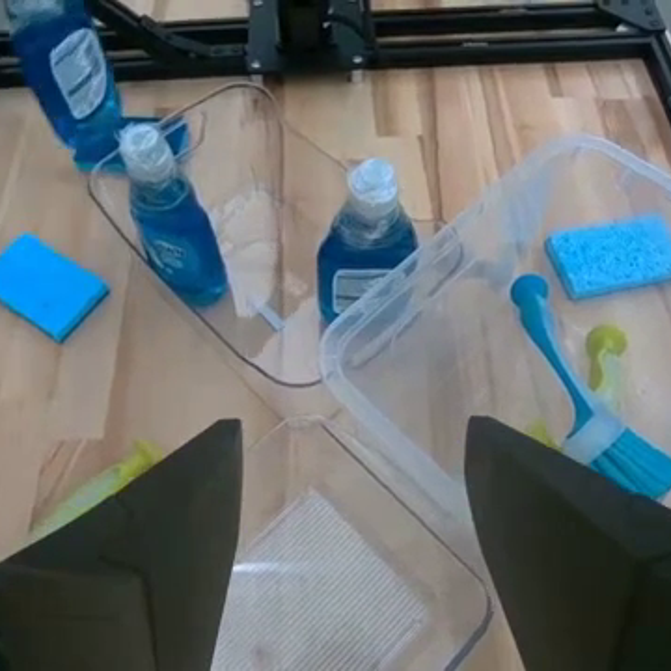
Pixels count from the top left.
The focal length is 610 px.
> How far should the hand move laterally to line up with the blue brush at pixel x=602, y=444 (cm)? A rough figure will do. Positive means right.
+13
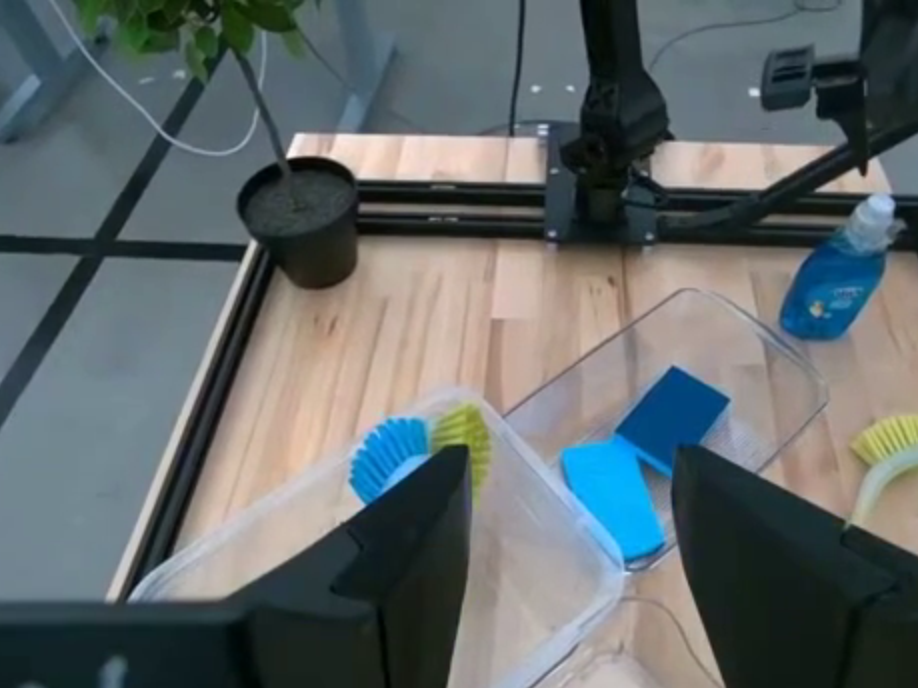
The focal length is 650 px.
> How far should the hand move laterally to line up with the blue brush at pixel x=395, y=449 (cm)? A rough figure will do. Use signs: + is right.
-9
